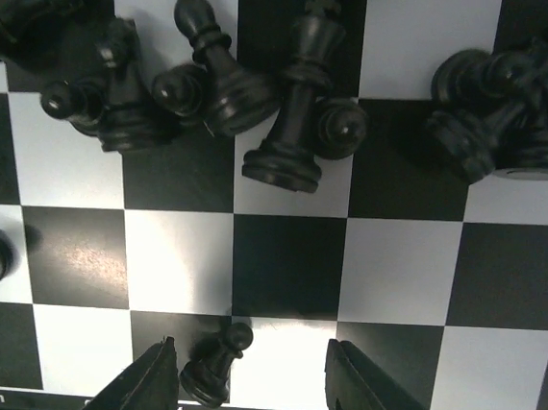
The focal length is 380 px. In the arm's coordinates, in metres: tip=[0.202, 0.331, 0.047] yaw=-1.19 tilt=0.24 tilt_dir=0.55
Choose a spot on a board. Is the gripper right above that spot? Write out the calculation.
Board: pixel (418, 266)
Where the gripper would land: (253, 329)
Offset right in the picture: about 0.047 m
Offset up in the picture: about 0.020 m
Picture right, in the arm's axes = (cos(yaw), sin(yaw)) = (cos(-1.19), sin(-1.19)) = (0.372, -0.928)
Picture up, in the arm's axes = (-sin(yaw), cos(yaw)) = (0.928, 0.372)
Move = offset right * picture right + offset up * picture up = 0.047 * (0.372, -0.928) + 0.020 * (0.928, 0.372) = (0.036, -0.036) m
New position = tip + move = (0.202, 0.331) + (0.036, -0.036) = (0.238, 0.295) m
Distance to move = sqrt(0.036^2 + (-0.036)^2) = 0.051 m
Lined up (within 0.02 m)? 0.051 >= 0.02, so no
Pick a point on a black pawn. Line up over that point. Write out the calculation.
Black pawn: pixel (204, 376)
Where the gripper would land: (253, 329)
Offset right in the picture: about -0.015 m
Offset up in the picture: about -0.013 m
Picture right, in the arm's axes = (cos(yaw), sin(yaw)) = (cos(-1.19), sin(-1.19)) = (0.372, -0.928)
Picture up, in the arm's axes = (-sin(yaw), cos(yaw)) = (0.928, 0.372)
Move = offset right * picture right + offset up * picture up = -0.015 * (0.372, -0.928) + (-0.013) * (0.928, 0.372) = (-0.018, 0.009) m
New position = tip + move = (0.202, 0.331) + (-0.018, 0.009) = (0.184, 0.340) m
Distance to move = sqrt((-0.018)^2 + 0.009^2) = 0.02012 m
Lined up to begin with (within 0.02 m)? 0.02012 >= 0.02, so no
